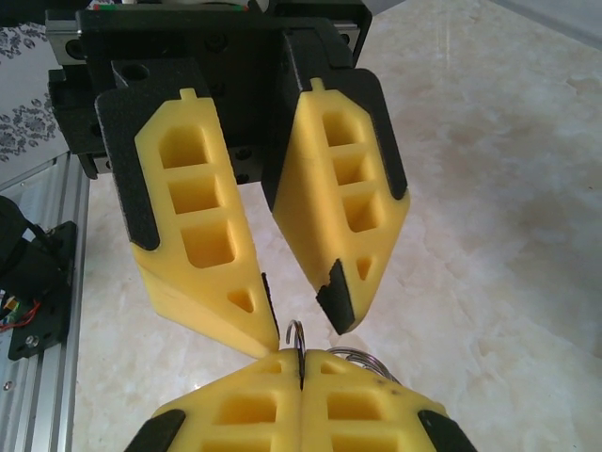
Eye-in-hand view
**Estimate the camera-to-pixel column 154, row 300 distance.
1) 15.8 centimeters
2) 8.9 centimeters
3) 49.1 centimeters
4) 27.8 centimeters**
2

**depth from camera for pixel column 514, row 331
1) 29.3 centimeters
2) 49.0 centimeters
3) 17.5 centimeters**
1

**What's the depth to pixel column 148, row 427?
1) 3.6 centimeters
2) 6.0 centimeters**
2

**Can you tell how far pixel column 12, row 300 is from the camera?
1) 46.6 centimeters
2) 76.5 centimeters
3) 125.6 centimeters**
1

